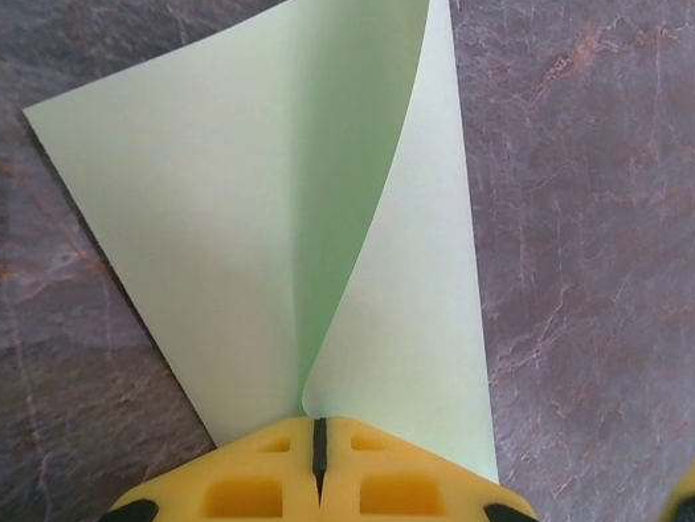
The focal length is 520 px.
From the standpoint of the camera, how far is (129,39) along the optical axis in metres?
0.069

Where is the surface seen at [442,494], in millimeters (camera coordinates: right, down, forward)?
(12, 29, 67)

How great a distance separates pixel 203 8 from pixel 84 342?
52mm

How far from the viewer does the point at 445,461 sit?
2.94 inches

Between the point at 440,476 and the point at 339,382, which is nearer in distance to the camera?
the point at 440,476

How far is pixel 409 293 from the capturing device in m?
0.108

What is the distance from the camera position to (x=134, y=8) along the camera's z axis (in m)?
0.070

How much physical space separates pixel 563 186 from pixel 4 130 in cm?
14.4

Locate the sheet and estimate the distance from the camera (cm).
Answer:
(240,198), 8.0 cm

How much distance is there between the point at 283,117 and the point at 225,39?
1.5 cm

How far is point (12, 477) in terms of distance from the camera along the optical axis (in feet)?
0.210

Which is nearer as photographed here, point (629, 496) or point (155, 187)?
point (155, 187)

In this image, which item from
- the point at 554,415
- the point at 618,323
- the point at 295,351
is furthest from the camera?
the point at 618,323

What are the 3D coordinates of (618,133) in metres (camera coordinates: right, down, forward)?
(0.092, -0.044, 0.182)

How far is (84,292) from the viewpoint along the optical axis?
0.224ft

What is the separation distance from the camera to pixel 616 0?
173 millimetres

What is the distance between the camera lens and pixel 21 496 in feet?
0.213

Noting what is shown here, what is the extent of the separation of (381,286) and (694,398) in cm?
23.8
